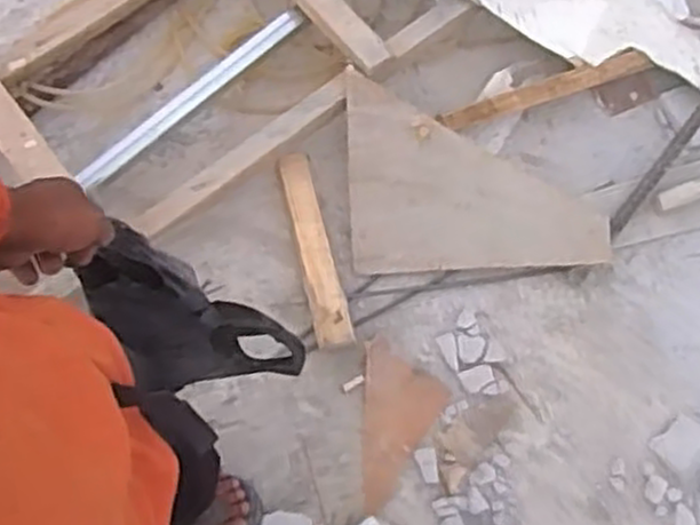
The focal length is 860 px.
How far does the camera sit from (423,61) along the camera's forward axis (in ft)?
4.97

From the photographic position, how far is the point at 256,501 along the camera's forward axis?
125.1 cm

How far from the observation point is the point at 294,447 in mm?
1305

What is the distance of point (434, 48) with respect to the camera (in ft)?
4.88

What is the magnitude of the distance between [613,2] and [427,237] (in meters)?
0.51

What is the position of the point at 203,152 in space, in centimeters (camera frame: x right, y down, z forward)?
(-24.4, -18.6, 142.2)

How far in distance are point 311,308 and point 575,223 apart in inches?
16.97

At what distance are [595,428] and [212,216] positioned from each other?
0.66 metres

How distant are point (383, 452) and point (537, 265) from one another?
0.37m

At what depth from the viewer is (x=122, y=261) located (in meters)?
0.80

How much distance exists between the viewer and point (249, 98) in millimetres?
1427

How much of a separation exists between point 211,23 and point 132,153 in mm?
297

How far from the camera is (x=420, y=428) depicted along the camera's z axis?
1309mm

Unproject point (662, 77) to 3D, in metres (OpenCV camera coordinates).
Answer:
(0.540, -0.323, 1.460)

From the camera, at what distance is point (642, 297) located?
4.567ft

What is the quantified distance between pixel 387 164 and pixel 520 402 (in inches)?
16.41

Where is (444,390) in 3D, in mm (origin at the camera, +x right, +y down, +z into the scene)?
(142, 188, 1327)

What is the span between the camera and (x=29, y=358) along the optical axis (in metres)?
0.42
